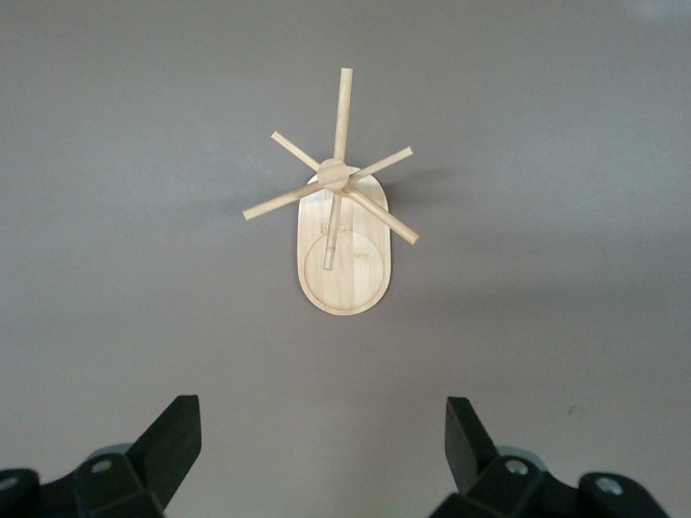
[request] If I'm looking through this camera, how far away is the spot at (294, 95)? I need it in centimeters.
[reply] It's about 59.1 centimeters away.
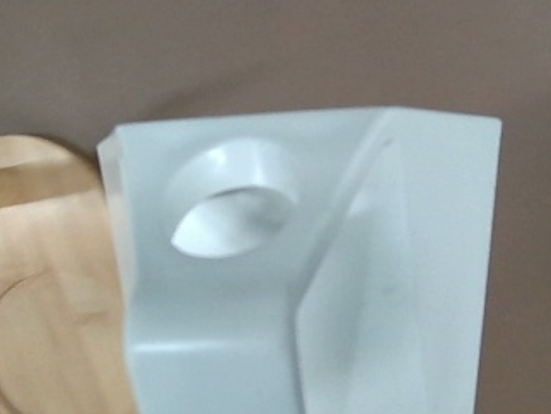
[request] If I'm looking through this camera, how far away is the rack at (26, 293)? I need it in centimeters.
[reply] It's about 45.3 centimeters away.
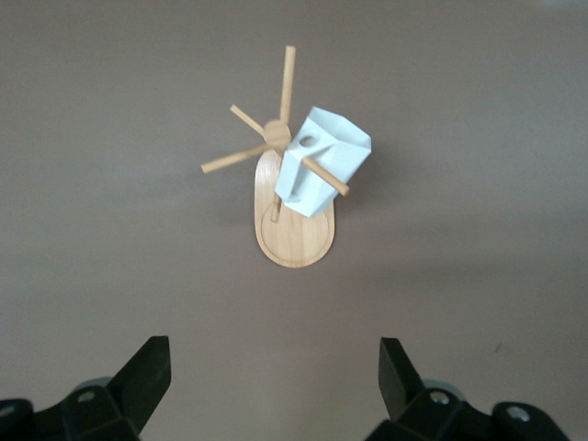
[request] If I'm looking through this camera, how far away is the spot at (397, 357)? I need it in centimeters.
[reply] It's about 13.1 centimeters away.
